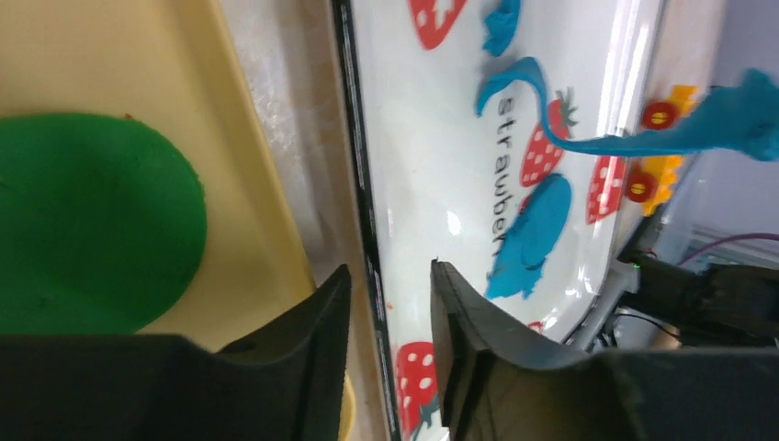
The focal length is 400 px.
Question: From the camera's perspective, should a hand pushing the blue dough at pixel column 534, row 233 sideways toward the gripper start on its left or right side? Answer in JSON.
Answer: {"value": "right"}

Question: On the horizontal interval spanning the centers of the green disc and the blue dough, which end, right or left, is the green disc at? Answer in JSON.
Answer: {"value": "left"}

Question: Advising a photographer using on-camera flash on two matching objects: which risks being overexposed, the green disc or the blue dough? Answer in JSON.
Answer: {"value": "the green disc"}

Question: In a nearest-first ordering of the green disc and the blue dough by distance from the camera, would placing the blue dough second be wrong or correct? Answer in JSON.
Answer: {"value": "correct"}

